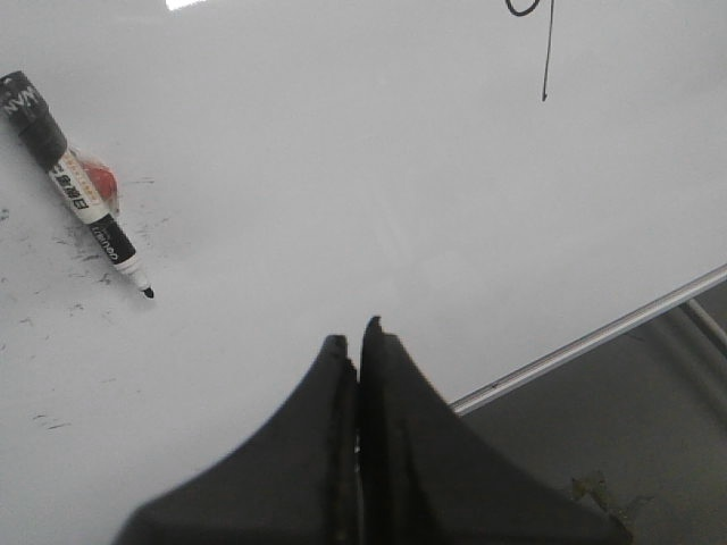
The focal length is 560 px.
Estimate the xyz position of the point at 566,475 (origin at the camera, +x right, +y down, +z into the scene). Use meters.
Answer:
(0.398, 0.450, 1.108)

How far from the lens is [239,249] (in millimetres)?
369

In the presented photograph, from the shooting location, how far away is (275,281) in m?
0.39

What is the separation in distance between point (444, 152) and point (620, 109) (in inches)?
5.96

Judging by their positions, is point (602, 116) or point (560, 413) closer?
point (602, 116)

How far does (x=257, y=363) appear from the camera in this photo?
1.325ft

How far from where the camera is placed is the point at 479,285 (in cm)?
45.0

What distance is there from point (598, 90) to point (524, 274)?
0.499 feet

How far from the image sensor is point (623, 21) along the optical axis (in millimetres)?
408

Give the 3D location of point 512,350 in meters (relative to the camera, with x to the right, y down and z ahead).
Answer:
(0.129, 0.090, 0.487)

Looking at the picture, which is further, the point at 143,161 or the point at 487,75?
the point at 487,75

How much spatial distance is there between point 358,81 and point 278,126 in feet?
0.19

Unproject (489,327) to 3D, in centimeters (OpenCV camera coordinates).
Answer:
(10.5, 6.8, 46.9)

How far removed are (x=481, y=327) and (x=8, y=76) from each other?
365 mm

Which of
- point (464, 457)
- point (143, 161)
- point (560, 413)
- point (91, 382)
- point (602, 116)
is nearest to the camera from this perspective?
point (464, 457)

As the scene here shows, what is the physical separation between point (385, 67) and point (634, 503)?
1062 mm

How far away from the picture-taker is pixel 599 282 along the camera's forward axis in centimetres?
49.4

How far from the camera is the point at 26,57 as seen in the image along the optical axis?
292 millimetres

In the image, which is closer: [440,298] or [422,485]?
[422,485]

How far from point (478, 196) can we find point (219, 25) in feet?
0.71

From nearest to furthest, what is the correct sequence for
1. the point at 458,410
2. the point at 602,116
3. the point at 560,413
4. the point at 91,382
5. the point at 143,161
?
the point at 143,161
the point at 91,382
the point at 602,116
the point at 458,410
the point at 560,413

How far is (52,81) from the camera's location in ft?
0.98

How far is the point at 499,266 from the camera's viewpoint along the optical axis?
450 mm
